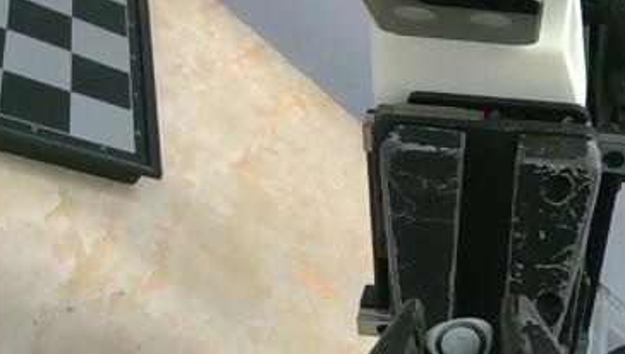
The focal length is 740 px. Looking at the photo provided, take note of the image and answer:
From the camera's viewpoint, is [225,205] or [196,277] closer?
[196,277]

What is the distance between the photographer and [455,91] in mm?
204

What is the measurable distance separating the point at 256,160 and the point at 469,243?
1.209 ft

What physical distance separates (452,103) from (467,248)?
4.0 cm

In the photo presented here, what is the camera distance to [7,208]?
41.6 cm

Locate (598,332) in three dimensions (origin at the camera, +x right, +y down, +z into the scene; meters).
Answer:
(0.269, 0.147, 0.661)

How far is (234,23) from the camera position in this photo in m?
0.668

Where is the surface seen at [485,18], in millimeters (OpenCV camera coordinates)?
(40, -37, 172)

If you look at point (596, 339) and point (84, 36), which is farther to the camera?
point (596, 339)

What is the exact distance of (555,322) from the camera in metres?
0.190

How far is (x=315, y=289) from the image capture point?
0.499m

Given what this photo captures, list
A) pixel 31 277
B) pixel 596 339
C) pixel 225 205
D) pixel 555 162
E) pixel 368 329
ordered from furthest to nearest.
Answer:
pixel 596 339, pixel 225 205, pixel 31 277, pixel 368 329, pixel 555 162

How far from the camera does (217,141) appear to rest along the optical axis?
0.548 meters

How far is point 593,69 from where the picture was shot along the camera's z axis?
0.256 metres

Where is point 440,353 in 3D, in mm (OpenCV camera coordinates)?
(22, 30, 125)

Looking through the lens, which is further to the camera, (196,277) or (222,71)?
(222,71)

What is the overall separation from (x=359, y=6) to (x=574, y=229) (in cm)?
53.3

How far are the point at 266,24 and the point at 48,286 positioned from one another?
392 mm

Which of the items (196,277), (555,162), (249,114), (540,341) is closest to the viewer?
(540,341)

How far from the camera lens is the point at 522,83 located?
0.645 ft

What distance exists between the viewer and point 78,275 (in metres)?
0.411

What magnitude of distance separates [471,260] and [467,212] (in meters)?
0.013

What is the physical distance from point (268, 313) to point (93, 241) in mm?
107
